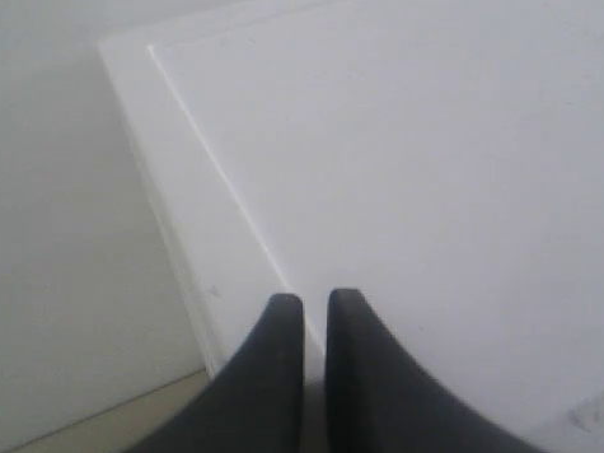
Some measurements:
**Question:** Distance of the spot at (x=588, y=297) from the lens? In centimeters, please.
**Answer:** 14.9 cm

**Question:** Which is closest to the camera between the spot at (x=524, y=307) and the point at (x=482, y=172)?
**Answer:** the spot at (x=524, y=307)

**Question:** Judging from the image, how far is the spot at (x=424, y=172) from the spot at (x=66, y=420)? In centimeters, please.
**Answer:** 25.9 cm

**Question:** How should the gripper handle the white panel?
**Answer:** Move up to it slowly and touch it gently, so the dark fingertips don't scratch or mark its surface.

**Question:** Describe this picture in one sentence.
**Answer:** Two dark gripper fingers point toward a large, tilted white panel with a thin groove along one side, with a pale grey wall-like surface to the left.

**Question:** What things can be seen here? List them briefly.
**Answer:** White panel, dark gripper fingers, pale wall

